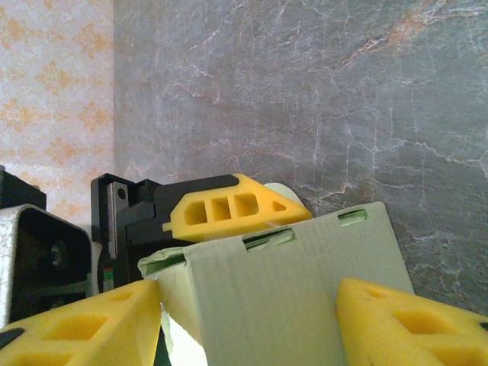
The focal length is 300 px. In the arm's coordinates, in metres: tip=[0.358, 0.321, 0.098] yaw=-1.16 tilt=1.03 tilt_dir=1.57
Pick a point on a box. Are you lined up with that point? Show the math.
Box: at (253, 296)
Where the gripper would land if it went straight down: (248, 292)
Offset right in the image ≈ 0.011 m
Offset up in the image ≈ 0.005 m
Image right, in the arm's axes = (cos(yaw), sin(yaw)) = (cos(-1.16), sin(-1.16)) = (0.399, -0.917)
Image up, in the arm's axes = (-sin(yaw), cos(yaw)) = (0.917, 0.399)
Move = offset right × image right + offset up × image up = 0.011 × (0.399, -0.917) + 0.005 × (0.917, 0.399) = (0.009, -0.008) m
Target = tip + move = (0.358, 0.321) + (0.009, -0.008) = (0.367, 0.313) m
Distance to move = √(0.009² + (-0.008)²) = 0.012 m
Lined up (within 0.02 m)? 0.012 < 0.02, so yes
